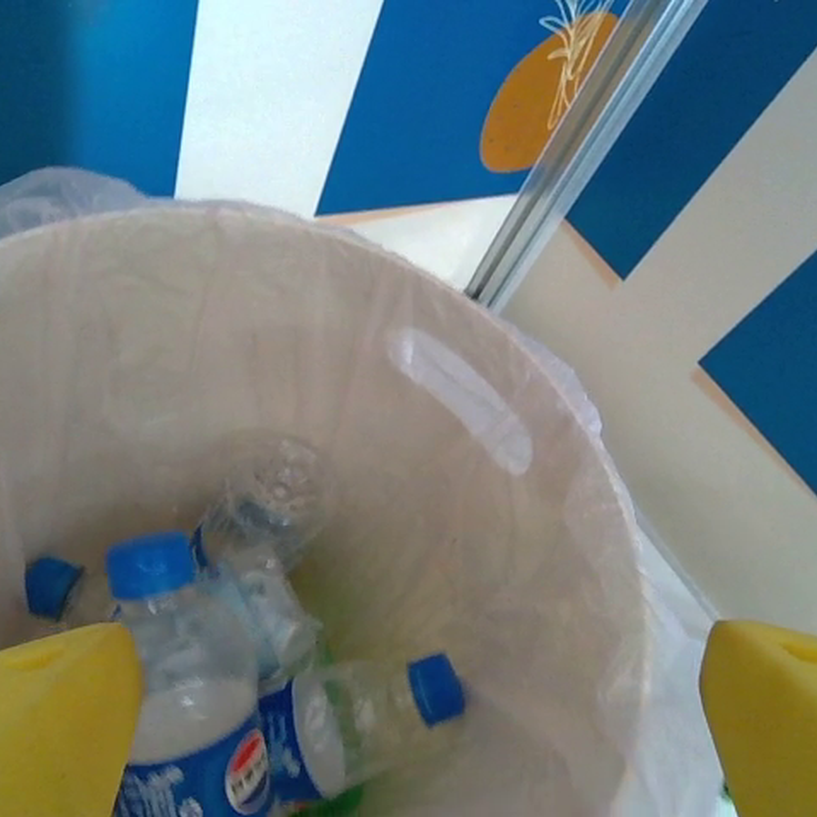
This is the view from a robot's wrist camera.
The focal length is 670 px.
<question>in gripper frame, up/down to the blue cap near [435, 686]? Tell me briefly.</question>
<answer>Roughly 17.7 centimeters down.</answer>
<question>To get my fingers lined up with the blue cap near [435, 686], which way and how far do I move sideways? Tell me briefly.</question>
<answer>Should be 1.0 centimeters to the right.</answer>
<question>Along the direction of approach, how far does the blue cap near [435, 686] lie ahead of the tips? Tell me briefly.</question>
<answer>Still 15.3 centimeters.</answer>
